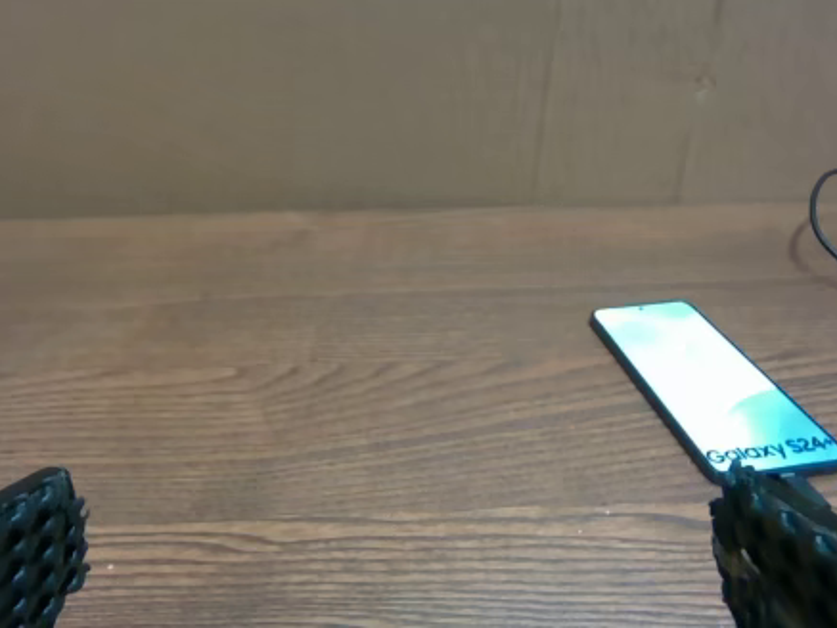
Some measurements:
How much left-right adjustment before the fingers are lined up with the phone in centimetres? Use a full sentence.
Measured left/right from the fingertips, the phone sits 20 centimetres right.

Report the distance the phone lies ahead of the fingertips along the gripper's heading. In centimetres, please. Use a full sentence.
Moving straight along its axis, the tool tip reaches the level of the phone after 21 centimetres.

